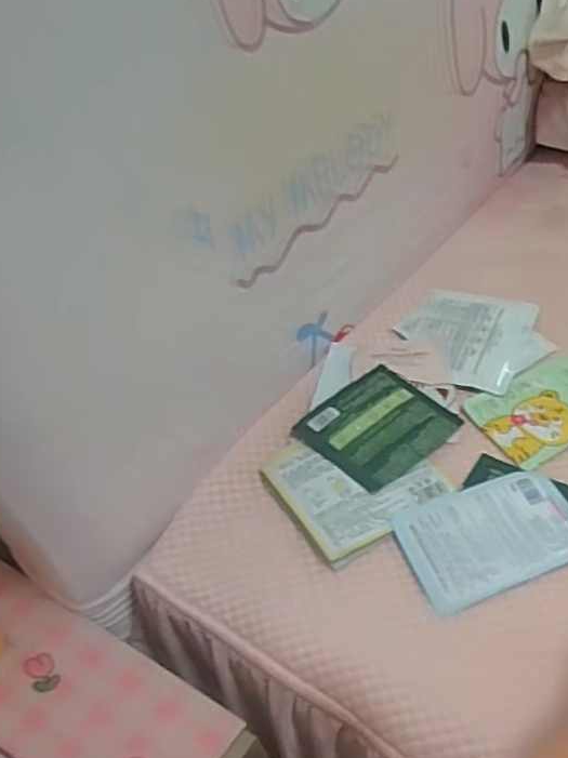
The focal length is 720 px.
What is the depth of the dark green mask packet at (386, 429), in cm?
72.0
